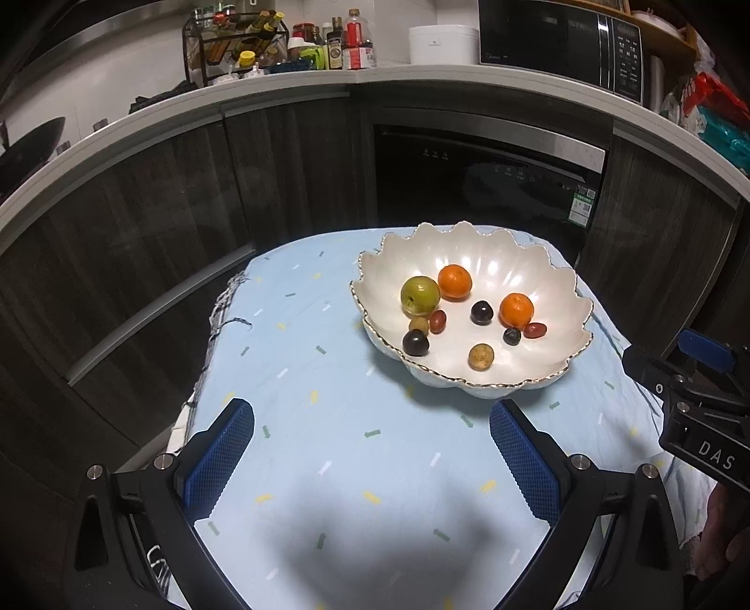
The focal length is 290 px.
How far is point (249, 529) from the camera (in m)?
0.177
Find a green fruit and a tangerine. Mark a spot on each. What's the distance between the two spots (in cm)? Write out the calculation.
Green fruit: pixel (420, 291), depth ≈ 32.3 cm
Tangerine: pixel (454, 280), depth ≈ 34.9 cm
Offset in the image plane ≈ 5.1 cm
Depth offset = 34.9 - 32.3 = 2.6 cm
Total distance = √(offset in the image plane² + depth offset²) = √(5.1² + 2.6²) = 5.7 cm
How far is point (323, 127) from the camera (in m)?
0.607
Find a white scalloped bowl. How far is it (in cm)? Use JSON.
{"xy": [501, 268], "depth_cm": 38.1}
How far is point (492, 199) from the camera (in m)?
0.575
